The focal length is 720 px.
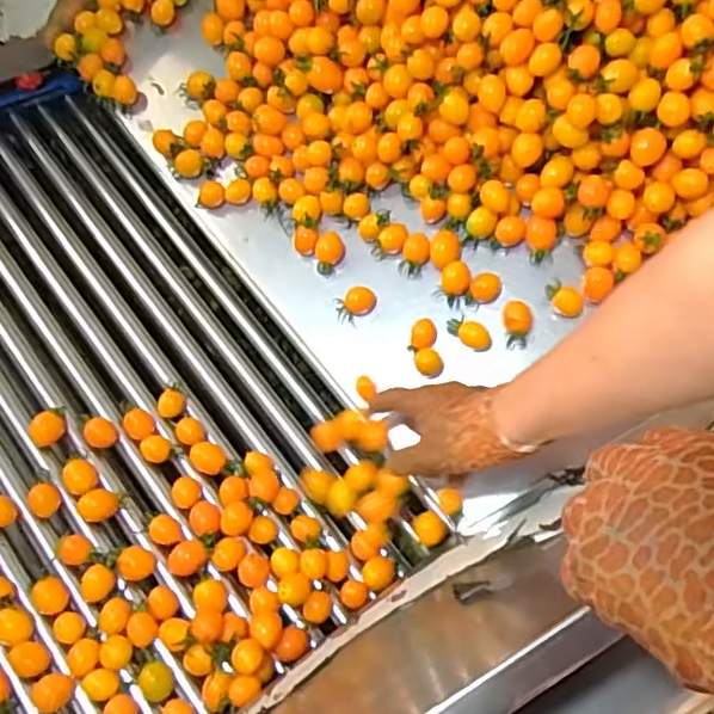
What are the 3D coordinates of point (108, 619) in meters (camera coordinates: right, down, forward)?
(-0.186, 0.196, 0.542)

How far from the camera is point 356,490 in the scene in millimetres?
599

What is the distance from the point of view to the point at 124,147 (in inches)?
31.38

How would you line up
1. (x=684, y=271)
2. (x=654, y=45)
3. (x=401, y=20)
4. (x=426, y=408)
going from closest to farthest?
1. (x=684, y=271)
2. (x=426, y=408)
3. (x=654, y=45)
4. (x=401, y=20)

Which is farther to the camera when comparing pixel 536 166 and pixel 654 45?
pixel 536 166

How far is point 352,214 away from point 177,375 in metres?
0.219

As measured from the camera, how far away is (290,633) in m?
0.567

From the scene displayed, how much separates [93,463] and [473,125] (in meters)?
0.431

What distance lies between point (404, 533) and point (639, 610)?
43.0 centimetres

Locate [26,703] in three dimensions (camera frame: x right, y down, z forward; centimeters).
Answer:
(-23.4, 24.5, 51.3)

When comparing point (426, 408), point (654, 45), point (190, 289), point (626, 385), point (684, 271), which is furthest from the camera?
point (190, 289)

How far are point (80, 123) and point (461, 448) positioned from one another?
589mm

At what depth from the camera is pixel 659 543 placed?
0.218 meters

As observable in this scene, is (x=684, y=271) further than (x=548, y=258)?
No

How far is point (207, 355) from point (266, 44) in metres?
0.296

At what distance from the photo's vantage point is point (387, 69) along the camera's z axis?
0.635 m

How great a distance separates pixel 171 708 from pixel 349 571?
16.9 centimetres

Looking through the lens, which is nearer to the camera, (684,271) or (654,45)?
(684,271)

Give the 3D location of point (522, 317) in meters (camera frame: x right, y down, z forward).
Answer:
(0.137, -0.033, 0.602)

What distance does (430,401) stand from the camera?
50.4 cm

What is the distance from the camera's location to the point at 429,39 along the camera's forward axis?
24.15 inches

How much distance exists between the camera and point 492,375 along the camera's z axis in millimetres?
637

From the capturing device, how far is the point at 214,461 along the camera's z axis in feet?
2.022
